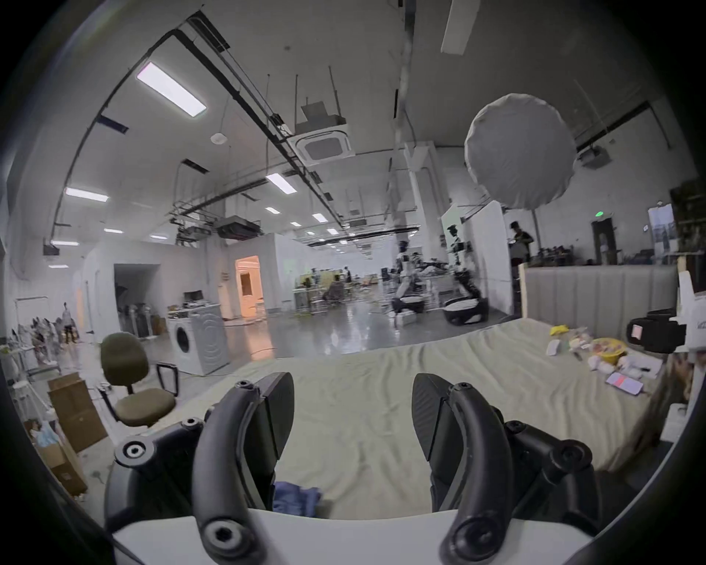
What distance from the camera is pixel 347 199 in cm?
858.0

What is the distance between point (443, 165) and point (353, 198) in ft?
13.02

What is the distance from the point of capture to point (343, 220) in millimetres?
8653

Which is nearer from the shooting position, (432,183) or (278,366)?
(278,366)

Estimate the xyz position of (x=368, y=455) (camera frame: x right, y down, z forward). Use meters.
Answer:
(0.038, 0.443, 0.421)

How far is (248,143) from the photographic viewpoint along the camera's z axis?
4.63m

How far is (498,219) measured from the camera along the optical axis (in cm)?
251.3

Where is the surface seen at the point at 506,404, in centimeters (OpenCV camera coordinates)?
(48.4, 38.2, 47.4)

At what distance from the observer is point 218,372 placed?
2132 millimetres

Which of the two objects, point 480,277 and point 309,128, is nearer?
point 309,128

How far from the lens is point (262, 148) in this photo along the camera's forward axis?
16.351 feet

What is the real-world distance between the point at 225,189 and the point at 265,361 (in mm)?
7705

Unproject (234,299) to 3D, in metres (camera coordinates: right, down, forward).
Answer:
(-4.601, 0.641, 7.259)

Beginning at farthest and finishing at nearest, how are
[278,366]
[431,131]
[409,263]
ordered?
[431,131]
[409,263]
[278,366]

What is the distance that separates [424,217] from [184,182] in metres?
8.39

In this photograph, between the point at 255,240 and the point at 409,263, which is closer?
the point at 409,263

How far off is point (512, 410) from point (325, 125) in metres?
3.79

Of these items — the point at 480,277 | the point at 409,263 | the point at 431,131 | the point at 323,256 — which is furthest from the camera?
the point at 323,256

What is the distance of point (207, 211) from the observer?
20.981 ft

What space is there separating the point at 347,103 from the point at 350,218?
16.381 ft

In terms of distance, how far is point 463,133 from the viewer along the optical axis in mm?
5139

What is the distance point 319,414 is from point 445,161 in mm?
8301

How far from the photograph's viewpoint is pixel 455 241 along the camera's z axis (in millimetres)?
2915
